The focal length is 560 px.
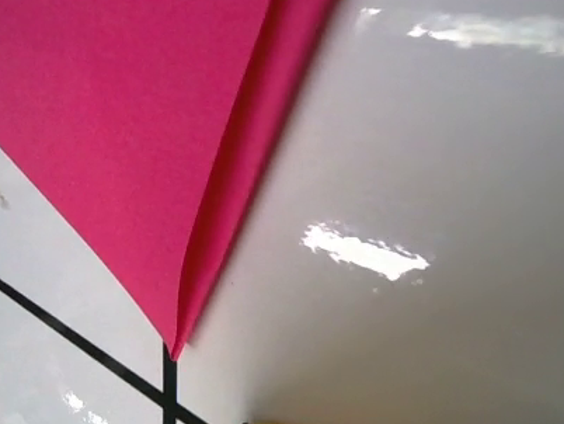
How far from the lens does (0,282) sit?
0.14 meters

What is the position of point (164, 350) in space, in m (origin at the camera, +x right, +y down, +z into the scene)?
(-0.022, 0.026, 0.103)

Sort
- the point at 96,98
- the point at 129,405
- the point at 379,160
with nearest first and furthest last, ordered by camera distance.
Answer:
1. the point at 379,160
2. the point at 96,98
3. the point at 129,405

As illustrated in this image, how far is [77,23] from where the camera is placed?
0.09m

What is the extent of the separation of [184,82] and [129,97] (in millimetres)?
14

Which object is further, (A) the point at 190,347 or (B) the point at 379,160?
(A) the point at 190,347

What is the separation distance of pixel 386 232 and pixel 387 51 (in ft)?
0.07

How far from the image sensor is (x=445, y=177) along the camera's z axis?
0.207 feet

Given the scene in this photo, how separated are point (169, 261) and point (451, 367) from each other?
4.9 cm

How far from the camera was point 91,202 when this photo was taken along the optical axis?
105mm

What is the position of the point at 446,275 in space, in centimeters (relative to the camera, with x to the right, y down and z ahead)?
(1.9, 0.7, 6.6)

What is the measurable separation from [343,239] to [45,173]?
71mm

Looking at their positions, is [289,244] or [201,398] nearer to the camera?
[289,244]

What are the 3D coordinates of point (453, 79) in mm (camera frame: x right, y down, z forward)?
(18, -14, 60)

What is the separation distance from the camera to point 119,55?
8.9 centimetres

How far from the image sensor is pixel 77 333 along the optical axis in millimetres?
123

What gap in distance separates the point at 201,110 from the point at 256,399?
0.05 meters

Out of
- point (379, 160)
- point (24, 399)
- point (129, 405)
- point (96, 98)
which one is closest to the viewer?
point (379, 160)

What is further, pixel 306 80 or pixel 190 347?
pixel 190 347

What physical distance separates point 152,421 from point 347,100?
0.08 metres

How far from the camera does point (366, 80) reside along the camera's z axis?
0.07 meters

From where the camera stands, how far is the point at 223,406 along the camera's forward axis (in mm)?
96

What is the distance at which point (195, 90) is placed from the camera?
0.08 m
